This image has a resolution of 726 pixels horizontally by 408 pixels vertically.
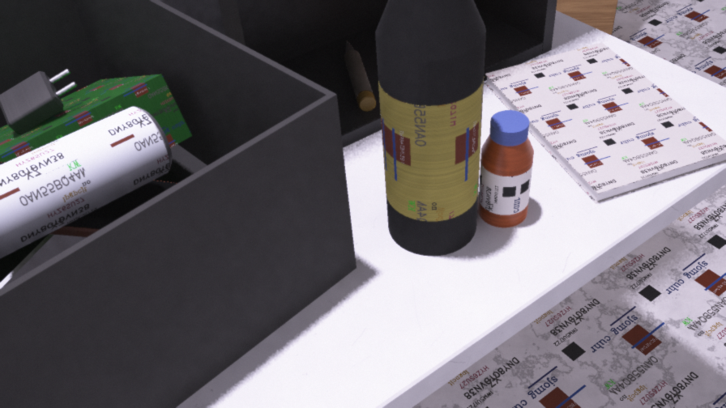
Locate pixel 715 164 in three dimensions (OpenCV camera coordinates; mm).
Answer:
(319, -36, 654)

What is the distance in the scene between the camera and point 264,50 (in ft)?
2.597

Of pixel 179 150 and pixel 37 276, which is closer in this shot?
pixel 37 276

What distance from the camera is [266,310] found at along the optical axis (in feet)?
1.747

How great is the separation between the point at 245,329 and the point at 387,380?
0.109 meters

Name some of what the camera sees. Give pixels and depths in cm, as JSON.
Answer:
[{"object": "plug", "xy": [33, 101], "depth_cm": 58.5}, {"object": "marker", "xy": [359, 79], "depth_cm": 74.3}, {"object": "bottle", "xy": [506, 170], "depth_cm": 57.3}]

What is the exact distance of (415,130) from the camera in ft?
1.685

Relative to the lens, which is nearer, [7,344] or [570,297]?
[7,344]

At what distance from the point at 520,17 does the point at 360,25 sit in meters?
0.183

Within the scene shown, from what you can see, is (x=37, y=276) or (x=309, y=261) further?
(x=309, y=261)

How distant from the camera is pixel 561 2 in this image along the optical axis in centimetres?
174.5

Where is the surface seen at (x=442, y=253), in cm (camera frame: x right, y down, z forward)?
(6.5, 4.1, 59.6)

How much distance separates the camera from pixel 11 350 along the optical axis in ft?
1.268

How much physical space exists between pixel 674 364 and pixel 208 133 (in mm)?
938

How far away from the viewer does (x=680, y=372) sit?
3.982 ft

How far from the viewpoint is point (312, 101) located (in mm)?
497

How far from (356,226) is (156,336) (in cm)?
22.0

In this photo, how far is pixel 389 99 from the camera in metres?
0.511
